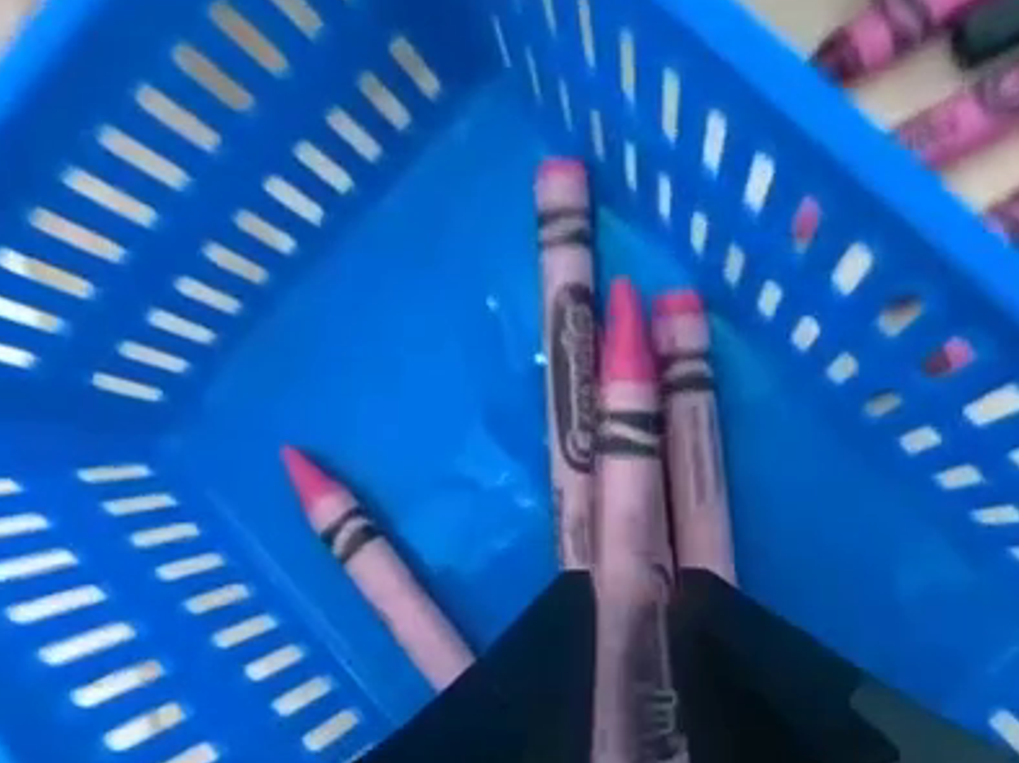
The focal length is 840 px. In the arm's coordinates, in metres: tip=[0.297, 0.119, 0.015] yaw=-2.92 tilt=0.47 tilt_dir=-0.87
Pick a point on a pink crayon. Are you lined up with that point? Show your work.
Pink crayon: at (629, 477)
Spot straight below the gripper: (649, 598)
Gap right in the image ≈ -0.003 m
Gap up in the image ≈ 0.016 m
Image right, in the arm's axes = (cos(yaw), sin(yaw)) = (cos(-2.92), sin(-2.92)) = (-0.976, -0.220)
Image up, in the arm's axes = (-sin(yaw), cos(yaw)) = (0.220, -0.976)
Move = gap right · image right + gap up · image up = -0.003 · (-0.976, -0.220) + 0.016 · (0.220, -0.976) = (0.006, -0.015) m
Target = tip + move = (0.297, 0.119) + (0.006, -0.015) = (0.303, 0.104) m
Distance to move = √(0.006² + (-0.015)²) = 0.016 m
Lined up (within 0.02 m)? 0.016 < 0.02, so yes
